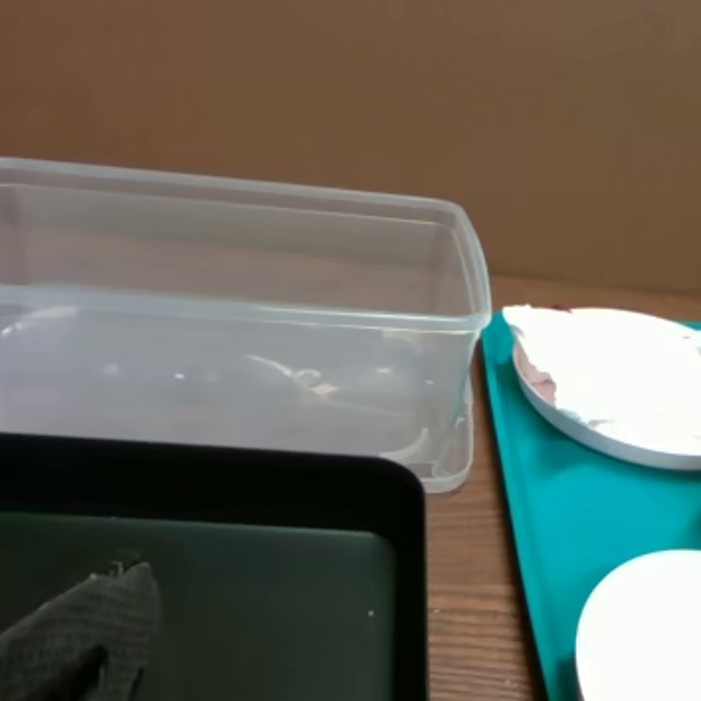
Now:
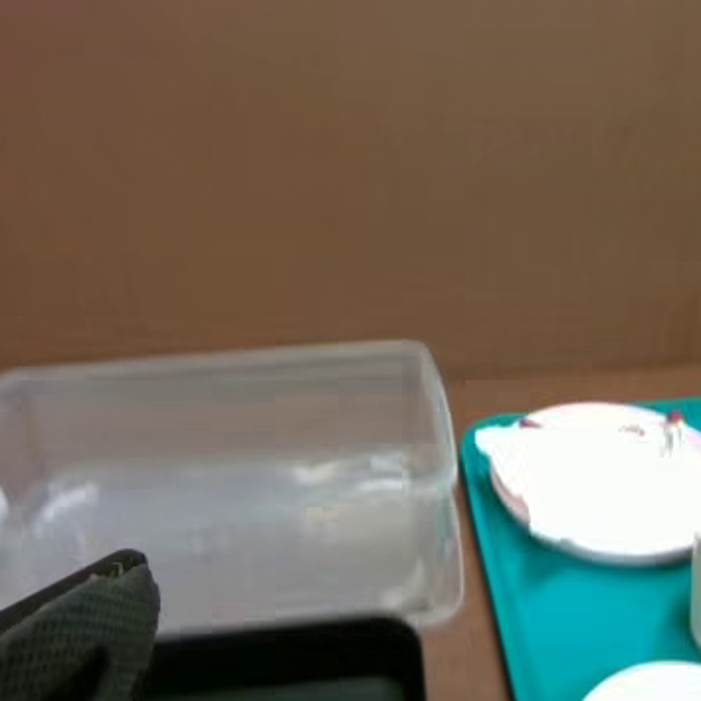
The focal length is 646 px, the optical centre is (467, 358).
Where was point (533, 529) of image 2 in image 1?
[556, 412]
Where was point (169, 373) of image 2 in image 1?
[176, 187]
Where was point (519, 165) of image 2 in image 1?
[590, 39]
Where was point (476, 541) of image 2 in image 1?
[490, 421]
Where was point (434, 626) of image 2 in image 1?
[437, 493]
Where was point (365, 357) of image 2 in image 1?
[395, 207]
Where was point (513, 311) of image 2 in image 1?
[554, 209]
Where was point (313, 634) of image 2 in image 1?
[303, 467]
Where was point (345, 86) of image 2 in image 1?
out of view
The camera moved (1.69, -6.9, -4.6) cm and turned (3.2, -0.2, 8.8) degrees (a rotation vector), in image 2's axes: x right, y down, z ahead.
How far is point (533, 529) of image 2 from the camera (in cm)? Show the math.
Match in image 1: (556, 412)
Lens distortion: small
With the camera's turn undone = (556, 412) rotated by (-3.2, 0.2, -8.8) degrees = (569, 434)
Parallax in y = 434 - 529 = -95 px
Pixels from centre = 434 - 358 = 76 px
Depth = (focal length * move down - pixels from centre * move ahead) / parallax = (646 * (-6.9) - 76 * (-4.6)) / (-95) = (-4457.4 - (-349.6)) / (-95) = -4107.8 / (-95) = 43.2 cm
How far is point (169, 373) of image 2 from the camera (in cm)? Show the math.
Match in image 1: (176, 187)
Lens distortion: small
With the camera's turn undone = (176, 187) rotated by (-3.2, 0.2, -8.8) degrees = (162, 271)
Parallax in y = 271 - 373 = -102 px
Pixels from centre = 271 - 358 = -87 px
Depth = (focal length * move down - pixels from centre * move ahead) / parallax = (646 * (-6.9) - (-87) * (-4.6)) / (-102) = (-4457.4 - 400.2) / (-102) = -4857.6 / (-102) = 47.6 cm
